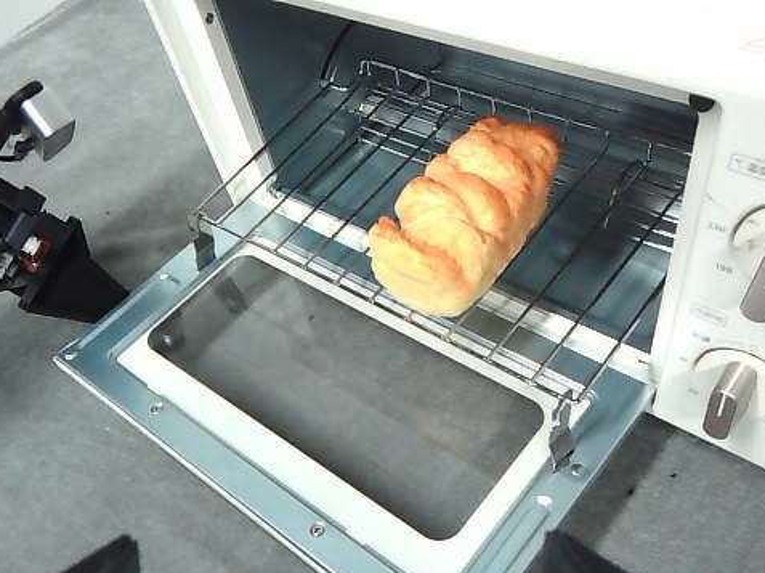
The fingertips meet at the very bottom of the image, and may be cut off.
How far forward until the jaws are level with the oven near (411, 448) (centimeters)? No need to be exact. 26 cm from the fingertips.
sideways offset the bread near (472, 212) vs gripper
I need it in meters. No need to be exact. Approximately 0.06 m to the right.
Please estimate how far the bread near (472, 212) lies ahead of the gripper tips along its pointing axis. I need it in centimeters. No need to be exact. Approx. 23 cm.
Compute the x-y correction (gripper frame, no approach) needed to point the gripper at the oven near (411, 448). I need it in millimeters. You'd move 40 mm to the right and 109 mm down.
